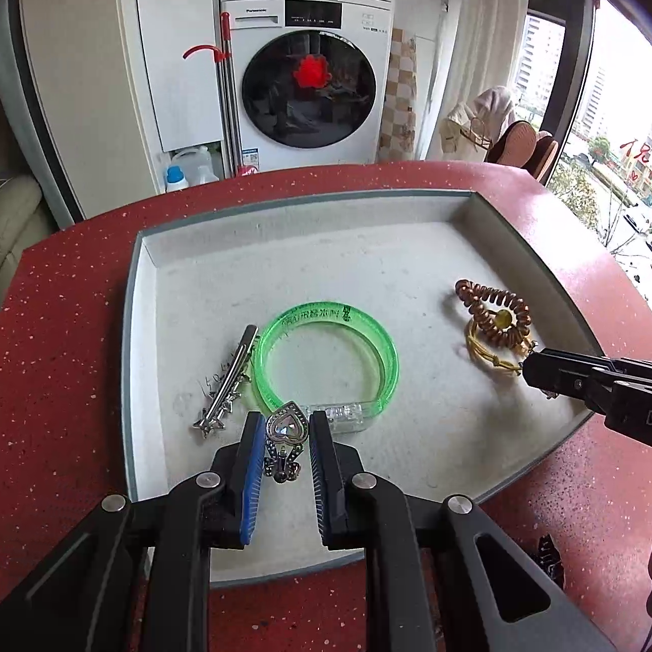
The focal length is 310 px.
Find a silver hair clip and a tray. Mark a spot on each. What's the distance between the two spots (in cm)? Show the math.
Silver hair clip: pixel (221, 398), depth ≈ 15.4 cm
Tray: pixel (459, 427), depth ≈ 14.8 cm
Gap across the image ≈ 12.9 cm
Depth gap = 15.4 - 14.8 = 0.6 cm
Straight-line distance = √(gap across the image² + depth gap²) = √(12.9² + 0.6²) = 12.9 cm
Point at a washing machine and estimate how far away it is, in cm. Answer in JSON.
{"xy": [305, 86], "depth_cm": 81.5}
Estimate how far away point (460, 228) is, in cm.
24.7
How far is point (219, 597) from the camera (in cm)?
10.7
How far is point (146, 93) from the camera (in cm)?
67.3
